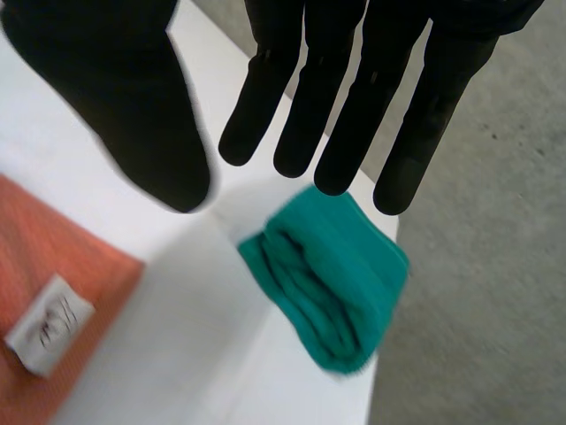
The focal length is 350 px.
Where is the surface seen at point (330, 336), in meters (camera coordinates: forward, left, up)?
(0.338, -0.049, -0.124)

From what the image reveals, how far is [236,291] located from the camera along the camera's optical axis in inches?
12.68

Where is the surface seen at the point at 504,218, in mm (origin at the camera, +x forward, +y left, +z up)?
(684, -444, -17)

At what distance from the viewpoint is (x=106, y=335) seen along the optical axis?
0.774 ft

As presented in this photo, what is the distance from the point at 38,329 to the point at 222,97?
389 millimetres

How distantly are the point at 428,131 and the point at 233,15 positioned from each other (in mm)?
602

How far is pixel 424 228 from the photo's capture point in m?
0.765

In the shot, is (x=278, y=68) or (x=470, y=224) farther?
(x=470, y=224)

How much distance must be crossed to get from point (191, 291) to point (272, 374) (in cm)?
10.2

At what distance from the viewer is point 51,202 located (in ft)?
0.846

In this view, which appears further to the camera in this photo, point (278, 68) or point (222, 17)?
point (222, 17)

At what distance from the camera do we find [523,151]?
60.7cm

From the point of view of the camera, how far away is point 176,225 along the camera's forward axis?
316mm

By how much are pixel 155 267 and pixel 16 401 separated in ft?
0.387

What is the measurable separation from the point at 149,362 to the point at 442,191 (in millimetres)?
640

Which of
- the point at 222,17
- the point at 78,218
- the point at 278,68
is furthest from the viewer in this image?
the point at 222,17

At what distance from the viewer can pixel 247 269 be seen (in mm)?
346

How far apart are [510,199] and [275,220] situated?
21.79 inches

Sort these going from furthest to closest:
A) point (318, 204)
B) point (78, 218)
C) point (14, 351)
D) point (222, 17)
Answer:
point (222, 17), point (318, 204), point (78, 218), point (14, 351)

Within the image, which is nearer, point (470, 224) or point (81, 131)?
point (81, 131)

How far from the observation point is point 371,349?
1.073 feet

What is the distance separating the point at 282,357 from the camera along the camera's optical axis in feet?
1.051

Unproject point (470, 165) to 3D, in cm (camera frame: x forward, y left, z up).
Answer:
(65.3, -36.0, 8.4)
